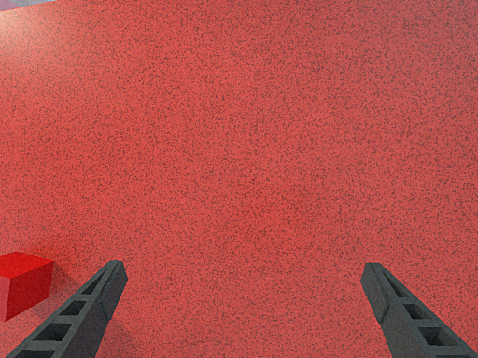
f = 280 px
[request] What's the along-axis gap between the gripper tips and the block?
[reply] I'd say 6.9 centimeters.
[request] What's the along-axis gap between the gripper tips and the spot at 70,129?
[reply] I'd say 15.3 centimeters.
[request] What's the along-axis gap between the gripper tips and the spot at 318,41?
[reply] I'd say 15.9 centimeters.
